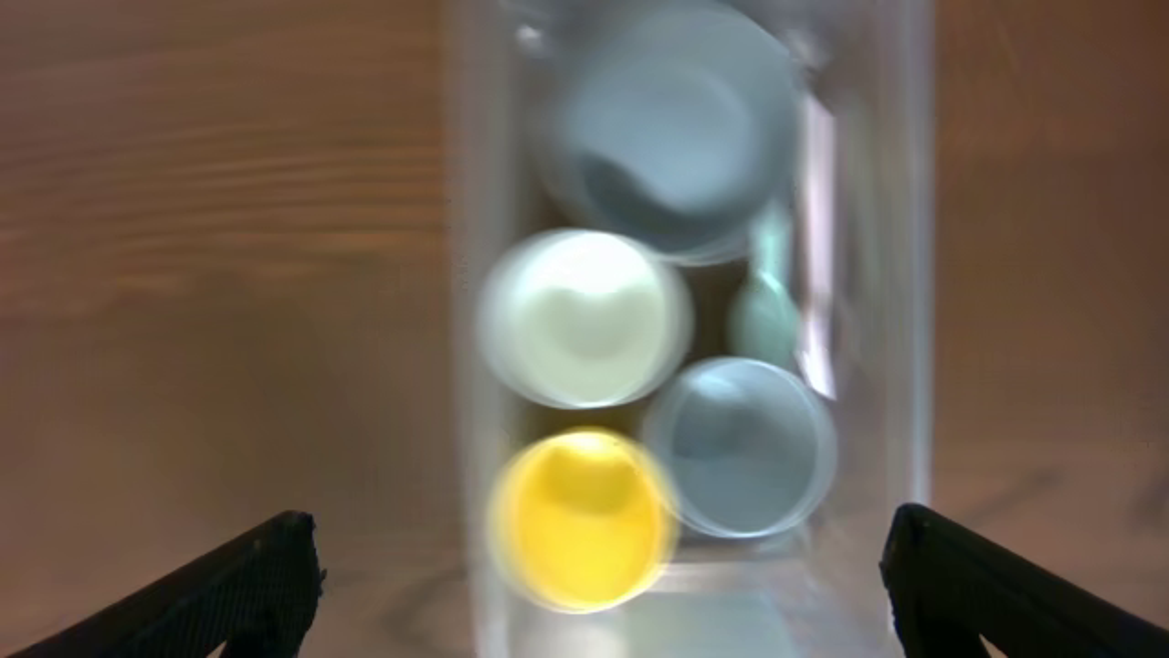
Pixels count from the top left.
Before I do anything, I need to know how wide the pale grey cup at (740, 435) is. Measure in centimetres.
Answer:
I'd say 7.2 cm.
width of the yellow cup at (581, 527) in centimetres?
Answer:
Roughly 8.1 cm.
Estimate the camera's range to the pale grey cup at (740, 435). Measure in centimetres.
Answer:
The depth is 26.4 cm.
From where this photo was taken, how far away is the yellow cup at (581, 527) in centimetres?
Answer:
Looks like 25.8 cm.
